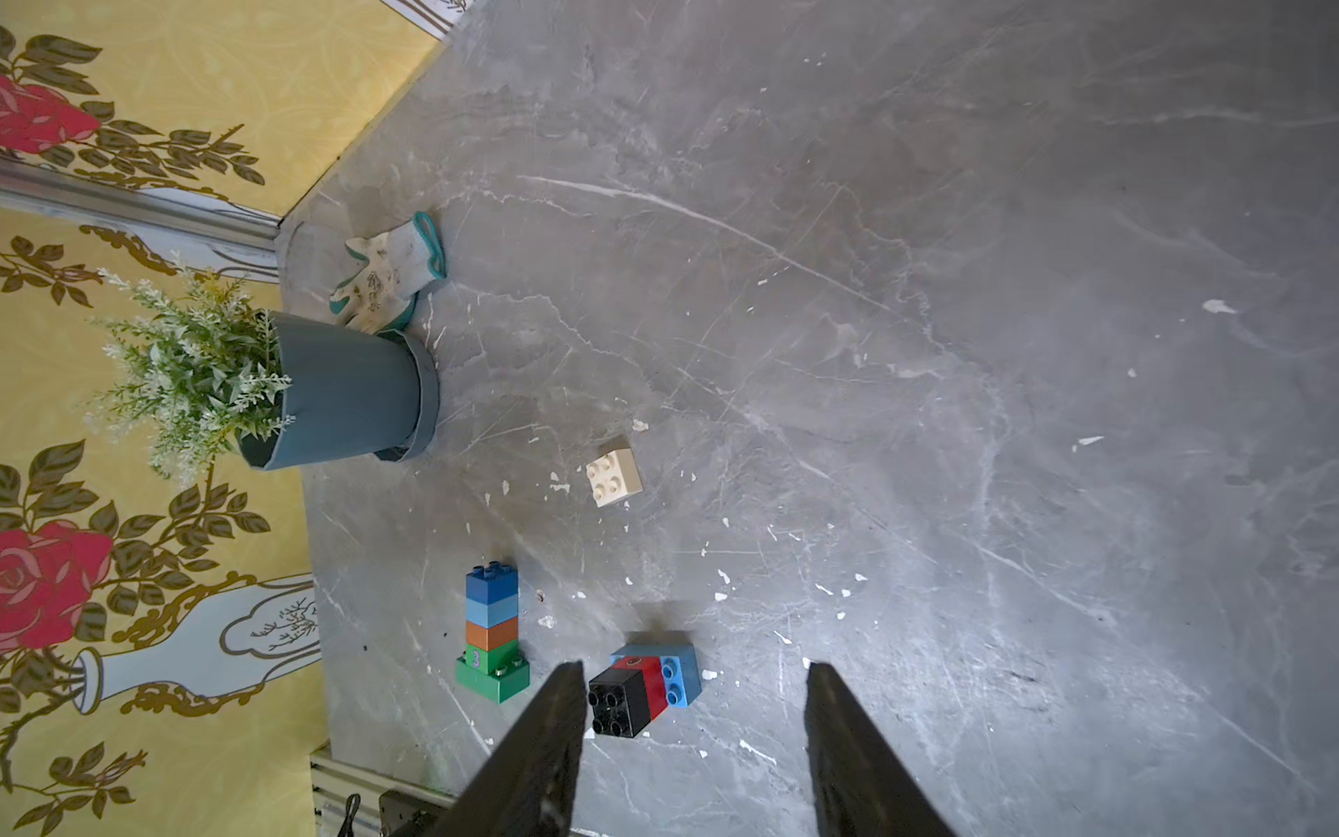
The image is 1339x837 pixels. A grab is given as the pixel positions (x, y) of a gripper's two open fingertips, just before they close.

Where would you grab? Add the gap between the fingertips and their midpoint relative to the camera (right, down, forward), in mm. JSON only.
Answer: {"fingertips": [[610, 532], [628, 418]], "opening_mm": 85, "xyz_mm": [-50, 41, 366]}

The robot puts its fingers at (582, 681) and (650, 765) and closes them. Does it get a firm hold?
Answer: No

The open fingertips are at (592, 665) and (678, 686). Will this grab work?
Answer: Yes

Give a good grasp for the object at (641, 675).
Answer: [[606, 626], [674, 751]]

